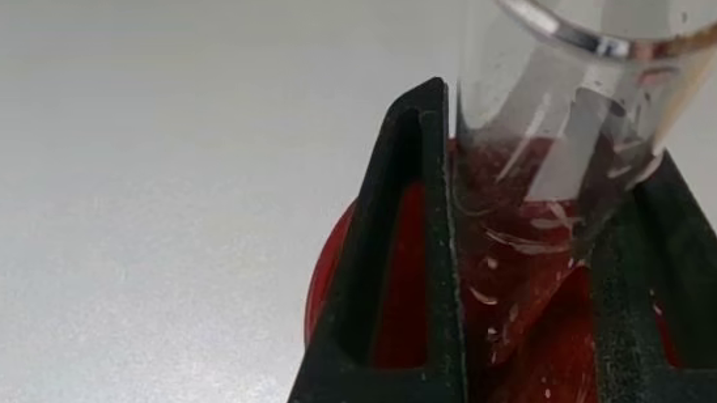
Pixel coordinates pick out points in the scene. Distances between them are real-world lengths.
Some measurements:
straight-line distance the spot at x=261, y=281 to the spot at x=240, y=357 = 1 inch
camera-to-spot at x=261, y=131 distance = 13 inches
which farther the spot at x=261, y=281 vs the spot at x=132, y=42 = The spot at x=132, y=42
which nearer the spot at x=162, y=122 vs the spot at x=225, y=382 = The spot at x=225, y=382
